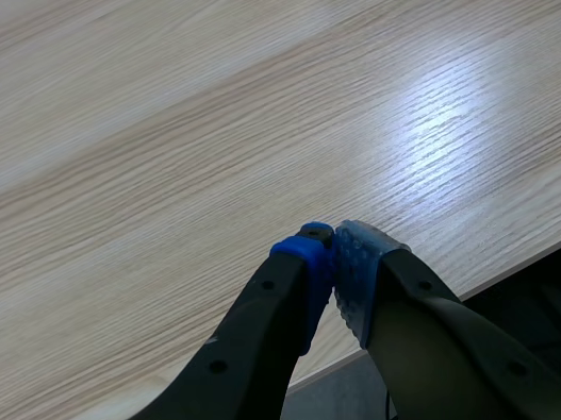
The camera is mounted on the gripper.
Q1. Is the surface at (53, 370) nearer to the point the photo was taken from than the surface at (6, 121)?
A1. Yes

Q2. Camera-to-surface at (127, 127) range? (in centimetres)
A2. 29.7 cm

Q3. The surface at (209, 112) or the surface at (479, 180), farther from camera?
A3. The surface at (209, 112)

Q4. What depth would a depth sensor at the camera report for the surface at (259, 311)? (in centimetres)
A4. 7.8 cm

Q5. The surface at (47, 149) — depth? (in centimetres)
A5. 30.6 cm

